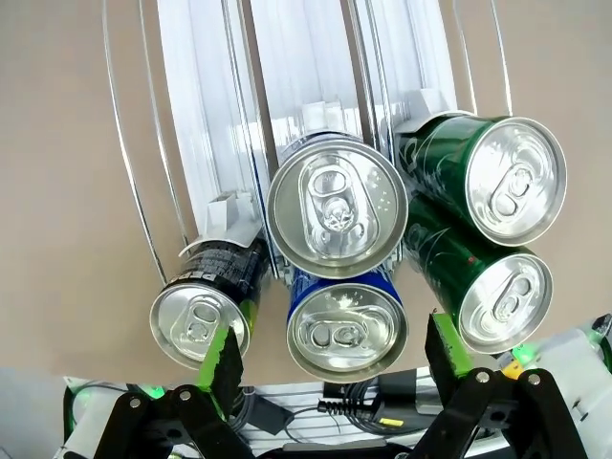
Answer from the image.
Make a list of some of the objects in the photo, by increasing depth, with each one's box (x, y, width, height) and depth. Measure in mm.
- green soda can: [396, 113, 171, 134]; 116 mm
- green soda can: [404, 194, 149, 160]; 134 mm
- blue soda can: [287, 266, 121, 117]; 141 mm
- black power adapter: [317, 370, 118, 65]; 474 mm
- black power adapter: [232, 387, 61, 48]; 498 mm

